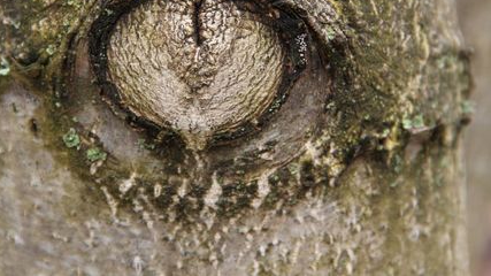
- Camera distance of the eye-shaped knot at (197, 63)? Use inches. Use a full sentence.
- The eye-shaped knot at (197, 63) has a depth from the camera of 17.5 in.
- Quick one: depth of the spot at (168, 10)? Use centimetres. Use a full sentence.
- Measured from the camera, the spot at (168, 10) is 44.4 cm away.
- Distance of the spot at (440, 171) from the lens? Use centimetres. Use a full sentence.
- Measured from the camera, the spot at (440, 171) is 50.1 cm away.
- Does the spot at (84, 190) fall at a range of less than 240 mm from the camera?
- Nope
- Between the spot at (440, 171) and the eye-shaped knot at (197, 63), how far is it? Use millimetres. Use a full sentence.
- The estimated distance from the spot at (440, 171) to the eye-shaped knot at (197, 63) is 127 mm.
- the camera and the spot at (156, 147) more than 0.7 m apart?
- Nope
